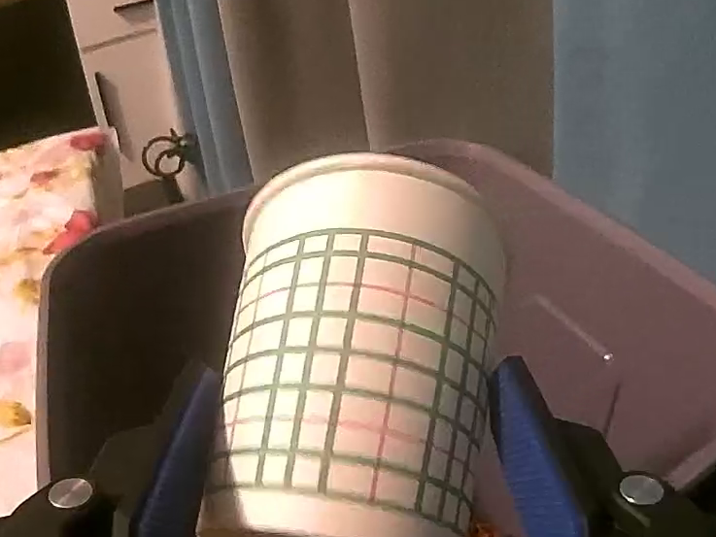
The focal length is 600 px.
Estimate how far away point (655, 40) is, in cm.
18.5
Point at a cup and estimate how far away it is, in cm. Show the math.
Location: (370, 289)
Endpoints: (228, 352), (485, 391)
Apparent span = sqrt((485 - 228)^2 + (391 - 352)^2) = 260 px
Actual span: about 5.1 cm
Depth = focal length * actual span / apparent span = 600 * 5.1 / 260 = 11.8 cm
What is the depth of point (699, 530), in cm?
6.3
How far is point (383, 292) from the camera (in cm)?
10.9
